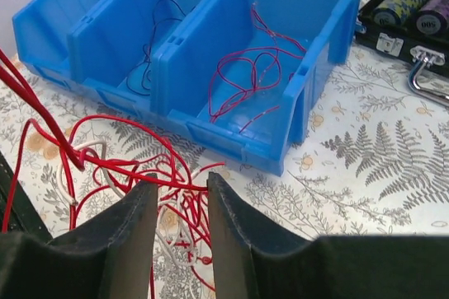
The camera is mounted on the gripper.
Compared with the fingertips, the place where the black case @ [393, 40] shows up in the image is higher.
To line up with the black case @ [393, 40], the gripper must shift right.
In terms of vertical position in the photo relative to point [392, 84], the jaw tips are further down.
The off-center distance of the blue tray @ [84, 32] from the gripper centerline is 13 centimetres left.
